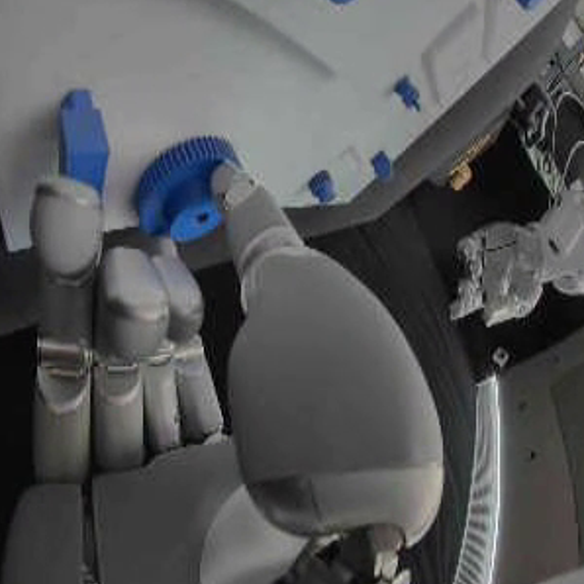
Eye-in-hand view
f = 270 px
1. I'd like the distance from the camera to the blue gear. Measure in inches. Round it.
5 in
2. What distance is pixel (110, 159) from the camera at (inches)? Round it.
3 in
